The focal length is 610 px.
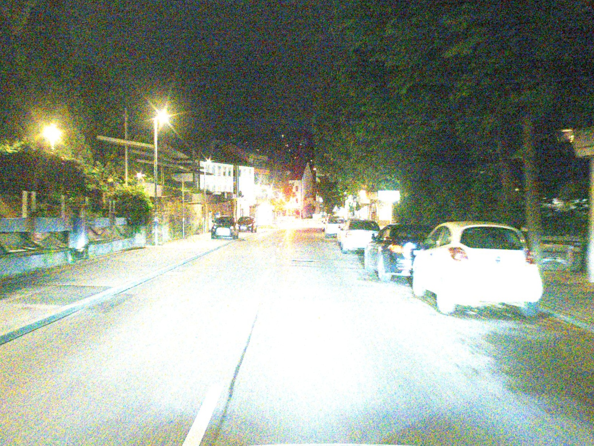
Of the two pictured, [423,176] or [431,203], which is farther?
[423,176]

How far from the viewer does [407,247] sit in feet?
47.1

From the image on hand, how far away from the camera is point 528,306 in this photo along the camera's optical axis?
33.5ft

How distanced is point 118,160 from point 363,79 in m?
63.7

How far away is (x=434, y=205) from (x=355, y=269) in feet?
37.3

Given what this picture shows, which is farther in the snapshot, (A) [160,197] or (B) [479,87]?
(A) [160,197]

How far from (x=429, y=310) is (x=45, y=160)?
22.2 meters

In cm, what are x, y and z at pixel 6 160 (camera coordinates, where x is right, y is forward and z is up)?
(-1284, 2717, 263)

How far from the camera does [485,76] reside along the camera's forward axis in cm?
1286

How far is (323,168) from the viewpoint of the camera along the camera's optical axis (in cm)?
4292

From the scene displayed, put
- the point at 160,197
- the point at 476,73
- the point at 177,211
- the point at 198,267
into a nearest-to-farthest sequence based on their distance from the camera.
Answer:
the point at 476,73, the point at 198,267, the point at 160,197, the point at 177,211

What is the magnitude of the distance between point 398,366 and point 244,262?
15.6m

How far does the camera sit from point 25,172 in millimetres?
27402

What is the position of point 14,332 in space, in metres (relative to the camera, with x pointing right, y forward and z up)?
(-3.76, 8.19, -1.38)

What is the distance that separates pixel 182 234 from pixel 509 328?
33955 mm

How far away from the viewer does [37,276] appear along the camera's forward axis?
15147mm

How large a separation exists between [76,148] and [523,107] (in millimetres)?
46675

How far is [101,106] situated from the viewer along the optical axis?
7514 centimetres

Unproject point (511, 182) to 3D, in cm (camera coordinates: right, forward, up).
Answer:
(701, 1980, 125)

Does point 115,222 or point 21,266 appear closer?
point 21,266

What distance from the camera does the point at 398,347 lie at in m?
7.37

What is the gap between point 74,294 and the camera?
11872 mm

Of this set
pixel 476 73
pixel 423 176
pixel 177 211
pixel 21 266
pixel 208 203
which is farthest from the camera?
pixel 208 203
